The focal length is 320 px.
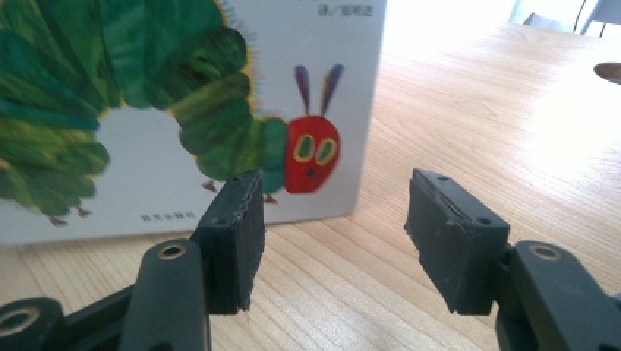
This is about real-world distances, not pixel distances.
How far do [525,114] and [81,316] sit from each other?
0.283 meters

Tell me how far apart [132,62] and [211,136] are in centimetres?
4.1

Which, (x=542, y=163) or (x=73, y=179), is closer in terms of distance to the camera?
(x=73, y=179)

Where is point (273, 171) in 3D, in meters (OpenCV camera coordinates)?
(-0.018, -0.002, 0.155)

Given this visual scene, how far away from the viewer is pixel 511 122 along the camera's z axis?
0.233m

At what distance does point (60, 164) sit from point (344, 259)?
0.136 metres

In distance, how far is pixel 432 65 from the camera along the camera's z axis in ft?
0.993

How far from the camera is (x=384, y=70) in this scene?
0.296m

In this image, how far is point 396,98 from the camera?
26.1 cm

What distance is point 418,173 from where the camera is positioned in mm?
97

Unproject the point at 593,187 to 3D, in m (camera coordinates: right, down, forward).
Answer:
(0.166, 0.008, 0.185)

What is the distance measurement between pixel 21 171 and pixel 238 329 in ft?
0.385

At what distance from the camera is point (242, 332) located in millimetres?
133

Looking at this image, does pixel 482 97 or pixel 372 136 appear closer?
pixel 372 136

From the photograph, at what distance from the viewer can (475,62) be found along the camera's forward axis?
30.5 centimetres

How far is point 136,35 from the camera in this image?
0.114 m

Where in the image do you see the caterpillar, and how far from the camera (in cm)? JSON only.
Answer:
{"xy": [110, 95], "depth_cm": 12.6}
